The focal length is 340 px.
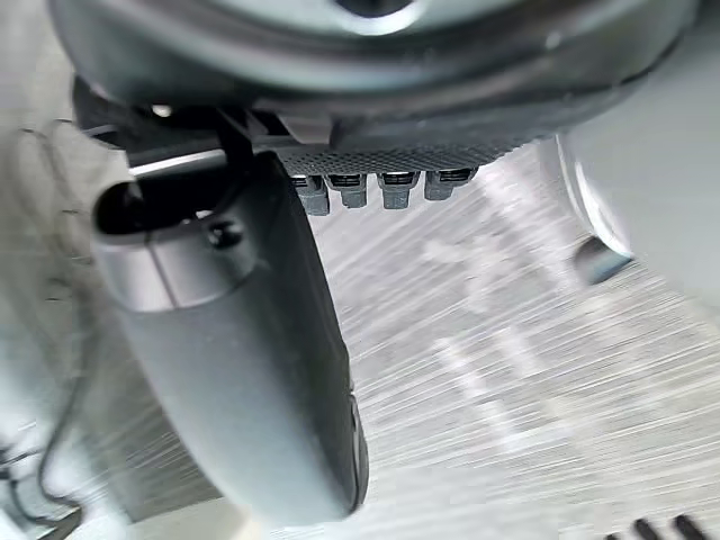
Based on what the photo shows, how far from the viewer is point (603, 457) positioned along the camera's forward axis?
26.86 inches

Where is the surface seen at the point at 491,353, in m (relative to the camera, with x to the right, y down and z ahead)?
(0.254, 0.160, 0.698)

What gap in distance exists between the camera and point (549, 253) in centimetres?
59.4

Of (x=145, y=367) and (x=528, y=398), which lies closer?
(x=145, y=367)

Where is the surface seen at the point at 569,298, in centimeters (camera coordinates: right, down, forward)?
(36.1, 4.1, 60.9)

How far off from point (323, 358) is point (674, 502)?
94.3cm

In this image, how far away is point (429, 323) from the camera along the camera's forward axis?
72.5 centimetres

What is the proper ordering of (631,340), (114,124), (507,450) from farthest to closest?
(507,450)
(631,340)
(114,124)

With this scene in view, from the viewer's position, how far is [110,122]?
0.05 metres

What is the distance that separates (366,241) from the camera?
713 mm

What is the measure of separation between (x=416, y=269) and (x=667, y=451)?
0.58m

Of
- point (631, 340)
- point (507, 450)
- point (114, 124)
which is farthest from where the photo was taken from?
point (507, 450)

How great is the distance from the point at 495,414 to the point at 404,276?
1.186 ft

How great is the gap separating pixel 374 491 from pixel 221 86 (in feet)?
3.66

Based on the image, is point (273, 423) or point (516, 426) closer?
point (273, 423)

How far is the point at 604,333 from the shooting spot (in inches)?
23.93

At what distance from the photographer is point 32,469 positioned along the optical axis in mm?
876

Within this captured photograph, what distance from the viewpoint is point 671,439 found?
0.62 meters

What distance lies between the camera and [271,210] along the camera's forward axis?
0.06 meters

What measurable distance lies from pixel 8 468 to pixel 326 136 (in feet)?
4.23

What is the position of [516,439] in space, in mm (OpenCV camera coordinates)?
(325, 354, 741)

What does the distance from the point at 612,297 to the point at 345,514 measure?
64.7cm
